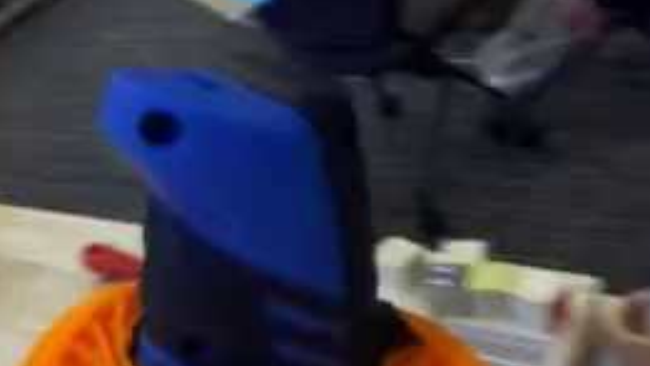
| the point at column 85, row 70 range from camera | 12 feet. |
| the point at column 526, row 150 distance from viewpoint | 9 feet. |
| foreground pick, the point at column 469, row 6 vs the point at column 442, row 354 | The point at column 442, row 354. |
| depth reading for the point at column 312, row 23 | 7 feet. |
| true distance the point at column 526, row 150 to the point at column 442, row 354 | 8 feet. |
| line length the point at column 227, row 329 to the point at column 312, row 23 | 7 feet. |
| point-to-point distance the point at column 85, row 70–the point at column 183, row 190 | 12 feet. |
